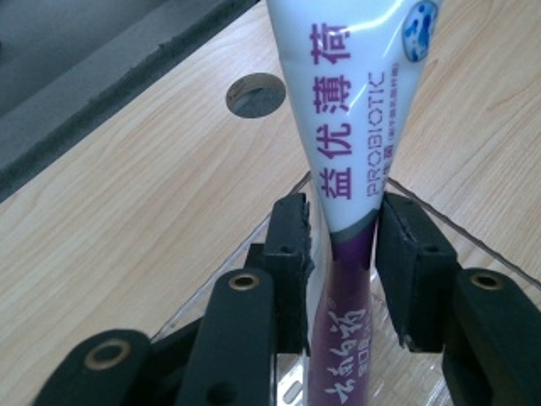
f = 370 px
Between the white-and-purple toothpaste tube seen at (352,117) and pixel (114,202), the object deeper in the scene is pixel (114,202).
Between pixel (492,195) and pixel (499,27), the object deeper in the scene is pixel (499,27).
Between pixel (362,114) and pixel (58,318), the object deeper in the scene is pixel (58,318).
